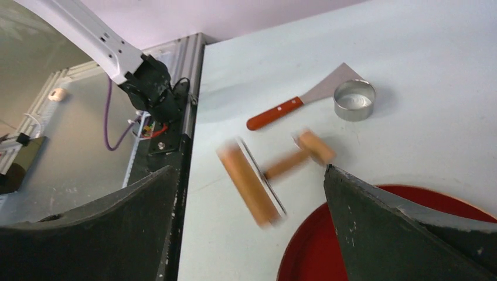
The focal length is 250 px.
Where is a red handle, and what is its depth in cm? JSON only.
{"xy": [280, 110], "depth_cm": 48.3}
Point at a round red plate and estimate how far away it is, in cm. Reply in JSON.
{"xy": [313, 261], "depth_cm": 33.9}
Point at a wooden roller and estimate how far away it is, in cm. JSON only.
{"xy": [315, 149], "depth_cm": 39.4}
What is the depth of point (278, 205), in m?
0.40
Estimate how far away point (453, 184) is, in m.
0.34
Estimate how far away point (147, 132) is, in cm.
57.4
